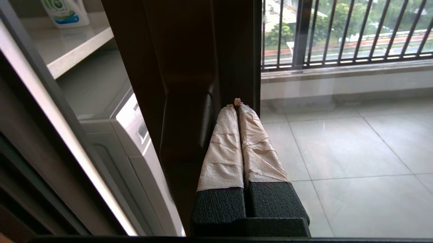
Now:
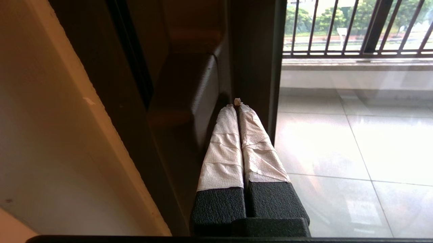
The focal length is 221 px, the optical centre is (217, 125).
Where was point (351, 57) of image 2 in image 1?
[287, 68]
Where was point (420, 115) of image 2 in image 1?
[348, 116]
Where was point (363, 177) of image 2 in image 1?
[305, 177]
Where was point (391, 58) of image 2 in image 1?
[319, 68]
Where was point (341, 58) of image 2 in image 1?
[279, 70]
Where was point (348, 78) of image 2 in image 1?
[286, 88]
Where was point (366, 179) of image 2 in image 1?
[307, 179]
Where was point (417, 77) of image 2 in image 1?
[341, 83]
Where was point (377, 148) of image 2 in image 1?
[315, 149]
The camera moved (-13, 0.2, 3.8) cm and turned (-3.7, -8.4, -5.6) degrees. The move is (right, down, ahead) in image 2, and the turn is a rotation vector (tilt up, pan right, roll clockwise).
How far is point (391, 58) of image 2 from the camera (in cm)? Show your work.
Same point in image 1: (319, 68)
Lens distortion: small
Without the rotation = (319, 68) rotated by (3.7, 8.4, 5.6) degrees = (370, 60)
Disparity in x = 370 − 391 = -21 px
Pixels from centre = 370 − 217 = 153 px
Depth = (focal length × move right − pixels from centre × move ahead) / disparity = (221 × (-13) − 153 × 3.8) / (-21) = (-2873 − 581.4) / (-21) = -3454.4 / (-21) = 164.5 cm
